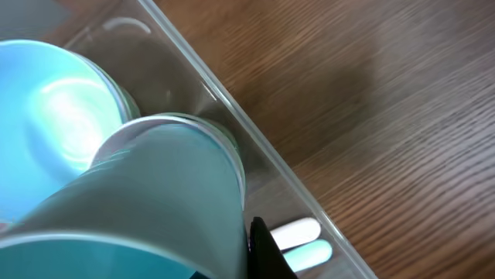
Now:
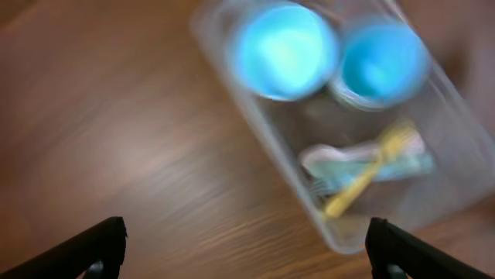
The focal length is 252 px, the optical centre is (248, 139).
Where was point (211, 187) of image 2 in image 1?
out of view
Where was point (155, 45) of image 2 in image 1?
out of view
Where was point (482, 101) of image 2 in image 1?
[398, 159]
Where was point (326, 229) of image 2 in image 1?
out of view
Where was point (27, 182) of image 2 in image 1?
out of view
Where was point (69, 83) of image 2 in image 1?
out of view
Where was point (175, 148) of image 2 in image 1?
out of view
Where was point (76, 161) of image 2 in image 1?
out of view
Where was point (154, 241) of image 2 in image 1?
out of view
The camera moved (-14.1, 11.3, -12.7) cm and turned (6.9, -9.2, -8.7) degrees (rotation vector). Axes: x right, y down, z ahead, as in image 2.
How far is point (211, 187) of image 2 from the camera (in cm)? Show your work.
Same point in image 1: out of view, so can't triangulate
Estimated depth ~ 38.6 cm
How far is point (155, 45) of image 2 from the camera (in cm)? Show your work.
Same point in image 1: out of view, so can't triangulate
Estimated depth ~ 40.9 cm
